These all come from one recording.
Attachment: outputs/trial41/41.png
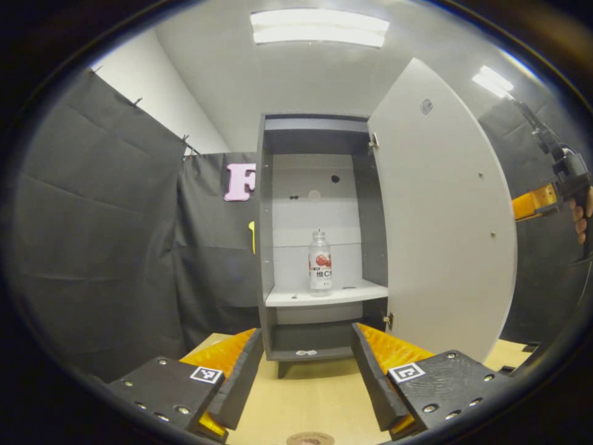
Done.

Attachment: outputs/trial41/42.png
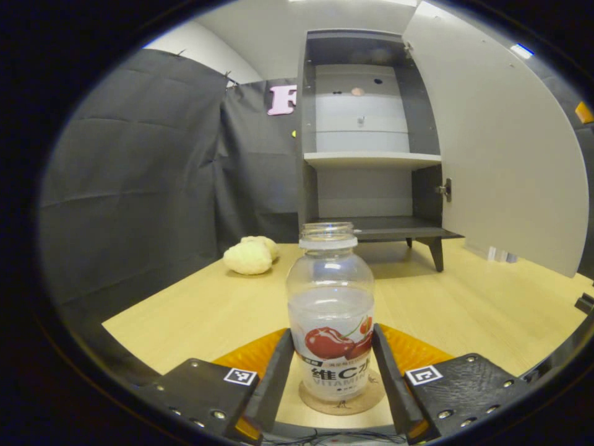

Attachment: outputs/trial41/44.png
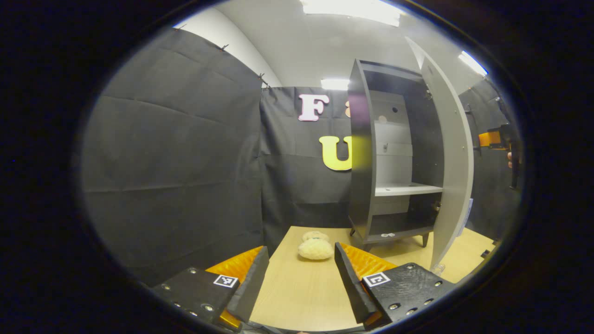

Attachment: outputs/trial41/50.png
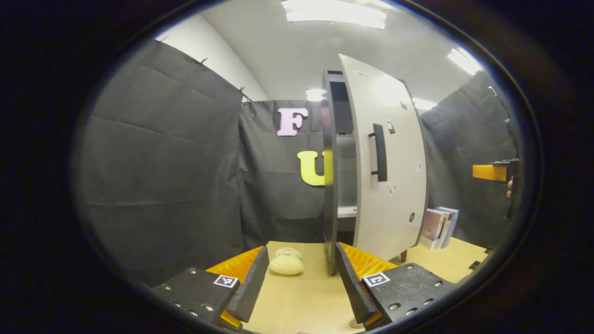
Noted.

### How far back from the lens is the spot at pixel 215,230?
About 33.2 inches from the camera.

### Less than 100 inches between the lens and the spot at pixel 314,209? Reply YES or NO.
YES

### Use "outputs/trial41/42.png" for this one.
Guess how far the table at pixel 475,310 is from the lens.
It's about 9.0 inches away.

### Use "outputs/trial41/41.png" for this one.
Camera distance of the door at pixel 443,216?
11.5 inches.

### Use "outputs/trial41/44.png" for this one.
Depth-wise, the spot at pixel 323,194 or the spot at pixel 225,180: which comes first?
The spot at pixel 225,180.

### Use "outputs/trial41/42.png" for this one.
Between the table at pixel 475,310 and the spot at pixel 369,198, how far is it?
They're about 22.7 inches apart.

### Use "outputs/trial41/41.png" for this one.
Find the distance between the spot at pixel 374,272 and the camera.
Estimated at 25.4 inches.

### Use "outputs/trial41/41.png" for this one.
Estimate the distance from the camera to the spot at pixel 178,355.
About 31.8 inches.

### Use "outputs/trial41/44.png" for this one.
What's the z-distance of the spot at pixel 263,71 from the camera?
Approximately 88.6 inches.

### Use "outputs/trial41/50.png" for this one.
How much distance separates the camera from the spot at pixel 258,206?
The depth is 45.7 inches.

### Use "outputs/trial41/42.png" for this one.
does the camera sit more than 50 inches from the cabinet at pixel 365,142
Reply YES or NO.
NO

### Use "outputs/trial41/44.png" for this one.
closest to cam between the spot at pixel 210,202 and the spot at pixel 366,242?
Pretty sure it's the spot at pixel 366,242.

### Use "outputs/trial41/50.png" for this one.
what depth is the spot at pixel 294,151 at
About 52.0 inches.

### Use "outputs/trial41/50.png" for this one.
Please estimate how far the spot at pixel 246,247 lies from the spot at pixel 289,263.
Estimated: 31.3 inches.

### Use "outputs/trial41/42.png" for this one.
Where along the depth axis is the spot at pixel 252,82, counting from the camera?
Depth: 47.5 inches.

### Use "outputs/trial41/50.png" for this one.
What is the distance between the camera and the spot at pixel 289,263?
20.8 inches from the camera.

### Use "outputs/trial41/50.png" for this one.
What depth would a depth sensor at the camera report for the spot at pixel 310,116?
56.1 inches from the camera.

